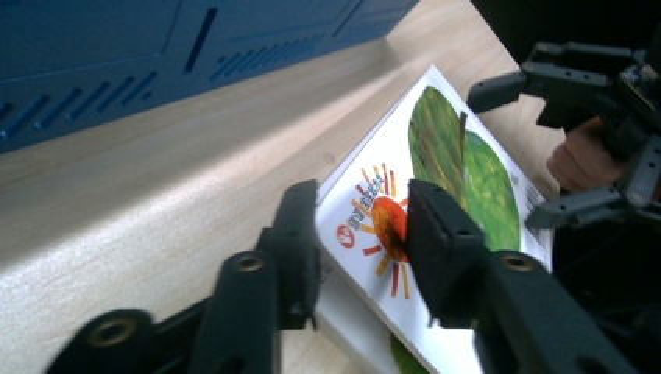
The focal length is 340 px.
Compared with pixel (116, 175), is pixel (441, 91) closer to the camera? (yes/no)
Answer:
no
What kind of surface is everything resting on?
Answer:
A light wood-grain tabletop
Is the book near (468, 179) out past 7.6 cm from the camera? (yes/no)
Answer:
yes
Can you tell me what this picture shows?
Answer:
A close-up view from a black gripper reaching toward an illustrated book with a painted sun and green leaf shapes on its white cover.
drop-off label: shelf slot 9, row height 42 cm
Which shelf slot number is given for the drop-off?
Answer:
Slot 9
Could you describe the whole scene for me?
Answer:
A white book decorated with a red-orange sun and big green leaf shapes lies on top of another white item on a light wooden surface. Black gripper fingers reach in from the bottom, and another dark mechanical gripper is at the right with part of a hand visible near it. A blue plastic object with slanted slots stands along the upper left.
